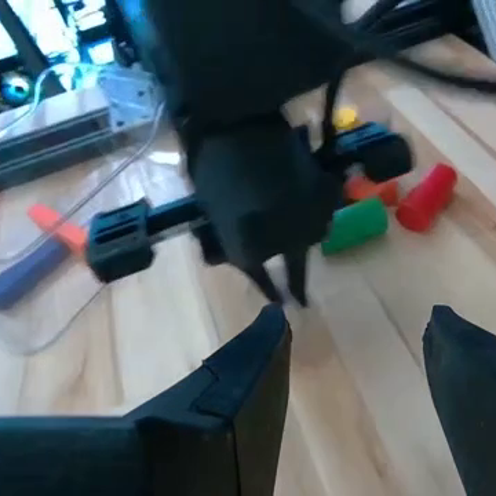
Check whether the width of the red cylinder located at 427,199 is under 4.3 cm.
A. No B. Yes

B. Yes

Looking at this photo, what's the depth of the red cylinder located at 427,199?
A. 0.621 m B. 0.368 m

B. 0.368 m

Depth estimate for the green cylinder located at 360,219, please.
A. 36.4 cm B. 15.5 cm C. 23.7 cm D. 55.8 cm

A. 36.4 cm

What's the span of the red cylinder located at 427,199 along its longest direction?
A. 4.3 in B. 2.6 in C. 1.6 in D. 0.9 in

B. 2.6 in

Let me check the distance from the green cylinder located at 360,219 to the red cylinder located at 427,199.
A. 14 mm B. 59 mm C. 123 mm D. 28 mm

B. 59 mm

